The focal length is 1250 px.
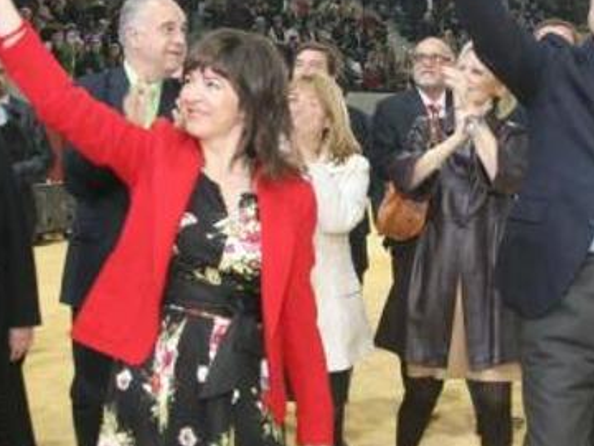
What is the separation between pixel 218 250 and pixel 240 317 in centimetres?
17

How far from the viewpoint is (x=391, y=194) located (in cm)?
445

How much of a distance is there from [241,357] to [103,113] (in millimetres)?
648

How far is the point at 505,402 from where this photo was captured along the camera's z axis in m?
4.47

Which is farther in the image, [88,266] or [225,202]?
[88,266]

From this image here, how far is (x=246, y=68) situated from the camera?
2962mm

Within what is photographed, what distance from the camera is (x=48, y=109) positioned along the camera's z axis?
2.85 m

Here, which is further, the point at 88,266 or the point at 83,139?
the point at 88,266

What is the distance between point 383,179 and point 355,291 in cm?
59

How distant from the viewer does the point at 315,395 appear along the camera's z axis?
3.09 meters

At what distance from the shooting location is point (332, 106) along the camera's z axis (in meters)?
4.15

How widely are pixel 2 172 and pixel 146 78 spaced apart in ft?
1.87

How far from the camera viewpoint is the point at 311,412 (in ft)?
10.1

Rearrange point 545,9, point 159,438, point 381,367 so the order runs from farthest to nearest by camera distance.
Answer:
1. point 545,9
2. point 381,367
3. point 159,438

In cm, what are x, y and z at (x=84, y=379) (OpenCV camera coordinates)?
(-73, 54, 433)

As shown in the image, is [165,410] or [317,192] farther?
[317,192]

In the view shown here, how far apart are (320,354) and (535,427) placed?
68cm

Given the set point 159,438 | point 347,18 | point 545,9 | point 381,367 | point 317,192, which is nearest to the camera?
point 159,438

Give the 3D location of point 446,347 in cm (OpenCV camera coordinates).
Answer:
(54, 45, 448)

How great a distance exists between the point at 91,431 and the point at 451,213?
1.49 meters

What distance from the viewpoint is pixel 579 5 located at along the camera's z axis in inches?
1125

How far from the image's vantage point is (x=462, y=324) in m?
4.44

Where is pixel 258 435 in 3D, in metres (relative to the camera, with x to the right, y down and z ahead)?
(-0.09, 0.50, 2.94)
